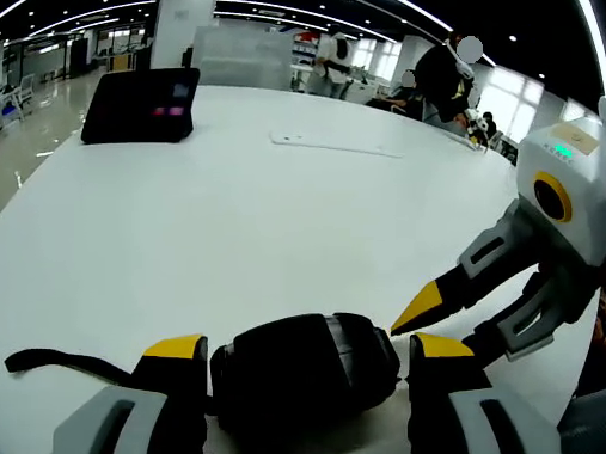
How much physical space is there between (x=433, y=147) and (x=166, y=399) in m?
0.933

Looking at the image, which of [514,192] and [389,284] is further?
[514,192]

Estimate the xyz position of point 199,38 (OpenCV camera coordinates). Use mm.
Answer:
(-444, -770, 767)

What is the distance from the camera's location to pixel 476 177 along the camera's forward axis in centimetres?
64.3

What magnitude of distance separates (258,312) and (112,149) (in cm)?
38.6

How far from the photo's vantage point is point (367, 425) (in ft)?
0.409

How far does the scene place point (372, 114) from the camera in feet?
3.184

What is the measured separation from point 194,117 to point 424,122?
1343mm

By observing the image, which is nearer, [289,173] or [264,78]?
[289,173]

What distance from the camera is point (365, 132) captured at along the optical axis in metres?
0.679

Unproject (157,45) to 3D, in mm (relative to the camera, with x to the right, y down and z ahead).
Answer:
(-2628, -3135, 3038)

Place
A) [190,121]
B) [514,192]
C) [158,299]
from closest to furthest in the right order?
[158,299] < [190,121] < [514,192]

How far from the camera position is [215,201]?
0.281 m

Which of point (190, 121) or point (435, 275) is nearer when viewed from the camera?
point (435, 275)

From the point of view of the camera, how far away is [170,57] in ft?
10.885

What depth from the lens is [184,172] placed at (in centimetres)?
31.7

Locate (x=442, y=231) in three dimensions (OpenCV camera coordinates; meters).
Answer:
(0.207, 0.007, 0.335)

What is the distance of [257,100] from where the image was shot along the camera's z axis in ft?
2.401

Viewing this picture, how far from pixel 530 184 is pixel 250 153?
0.384 meters

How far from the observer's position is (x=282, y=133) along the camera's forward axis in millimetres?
512

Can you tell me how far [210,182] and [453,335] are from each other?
0.327 m

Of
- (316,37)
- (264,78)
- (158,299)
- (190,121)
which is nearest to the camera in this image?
(158,299)

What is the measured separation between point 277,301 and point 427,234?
0.232 m
